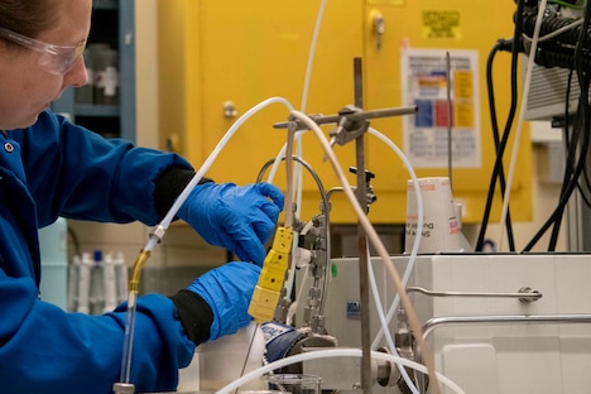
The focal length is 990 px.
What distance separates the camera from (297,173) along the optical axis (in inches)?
54.4

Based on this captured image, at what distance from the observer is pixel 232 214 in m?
1.46

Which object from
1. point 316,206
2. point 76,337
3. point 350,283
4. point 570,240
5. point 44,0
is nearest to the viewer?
point 76,337

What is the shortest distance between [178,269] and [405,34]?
1.07 m

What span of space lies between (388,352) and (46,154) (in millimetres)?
684

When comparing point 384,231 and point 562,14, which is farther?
point 384,231

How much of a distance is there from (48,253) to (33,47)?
180 centimetres

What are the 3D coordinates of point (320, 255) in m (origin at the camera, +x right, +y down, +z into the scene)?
(0.03, 0.08, 1.27)

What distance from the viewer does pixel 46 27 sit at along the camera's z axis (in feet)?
3.91

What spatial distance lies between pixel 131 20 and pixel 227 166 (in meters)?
0.55

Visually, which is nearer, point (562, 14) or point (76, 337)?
point (76, 337)

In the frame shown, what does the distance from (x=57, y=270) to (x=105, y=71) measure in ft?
2.09

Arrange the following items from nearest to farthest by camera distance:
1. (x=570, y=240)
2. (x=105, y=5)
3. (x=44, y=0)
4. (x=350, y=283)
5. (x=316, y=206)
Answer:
(x=44, y=0) < (x=350, y=283) < (x=570, y=240) < (x=316, y=206) < (x=105, y=5)

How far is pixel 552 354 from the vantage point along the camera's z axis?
1303 mm

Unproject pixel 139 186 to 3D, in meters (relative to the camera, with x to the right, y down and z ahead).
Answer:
(-0.26, -0.02, 1.62)

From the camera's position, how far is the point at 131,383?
40.0 inches

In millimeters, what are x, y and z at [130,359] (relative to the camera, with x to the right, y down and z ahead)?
(-172, 169, 1016)

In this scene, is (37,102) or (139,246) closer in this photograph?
(37,102)

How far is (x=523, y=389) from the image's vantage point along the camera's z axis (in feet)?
4.18

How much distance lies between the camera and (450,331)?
125 centimetres

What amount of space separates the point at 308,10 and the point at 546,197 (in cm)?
123

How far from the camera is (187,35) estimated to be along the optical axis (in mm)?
2947

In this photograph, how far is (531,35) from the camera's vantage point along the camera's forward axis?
65.6 inches
